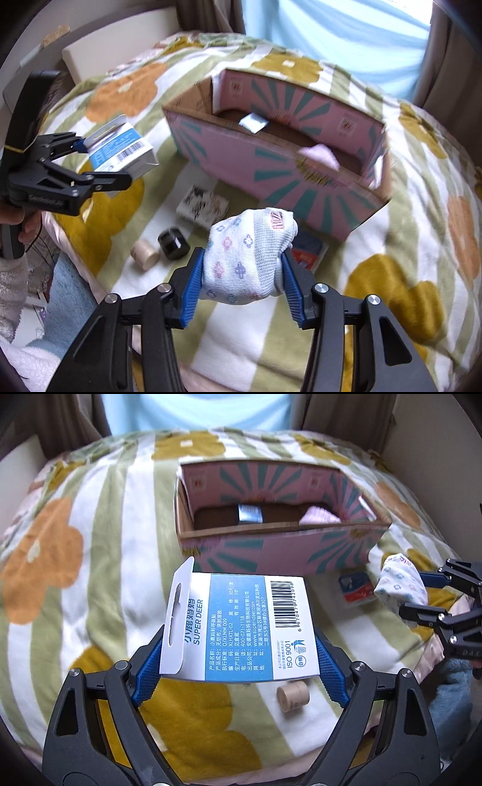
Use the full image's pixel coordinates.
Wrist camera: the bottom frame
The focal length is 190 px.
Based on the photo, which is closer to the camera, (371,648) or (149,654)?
(149,654)

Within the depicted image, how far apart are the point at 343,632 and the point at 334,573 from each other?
0.099m

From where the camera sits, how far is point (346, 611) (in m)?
0.253

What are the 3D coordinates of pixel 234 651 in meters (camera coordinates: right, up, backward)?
(-0.004, -0.036, -0.091)

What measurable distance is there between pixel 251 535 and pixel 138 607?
0.552 ft

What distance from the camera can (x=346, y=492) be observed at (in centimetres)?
30.6

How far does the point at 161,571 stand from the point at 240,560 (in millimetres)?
118

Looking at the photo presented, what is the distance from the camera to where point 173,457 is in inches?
15.90

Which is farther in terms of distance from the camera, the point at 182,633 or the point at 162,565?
the point at 162,565

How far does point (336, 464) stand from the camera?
1.744 feet

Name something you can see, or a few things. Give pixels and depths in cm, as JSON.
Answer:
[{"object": "pink cloth", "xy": [320, 516], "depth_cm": 29.7}, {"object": "silver packet", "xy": [250, 513], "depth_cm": 30.8}]

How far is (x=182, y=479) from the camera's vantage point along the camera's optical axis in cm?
23.7

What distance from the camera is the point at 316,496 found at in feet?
1.164

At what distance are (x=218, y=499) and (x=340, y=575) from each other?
0.253 m

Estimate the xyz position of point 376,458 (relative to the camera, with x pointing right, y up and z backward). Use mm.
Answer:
(822, 751, -726)

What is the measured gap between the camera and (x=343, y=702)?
60 millimetres

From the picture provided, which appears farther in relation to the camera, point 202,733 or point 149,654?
point 202,733

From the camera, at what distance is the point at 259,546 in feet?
0.672
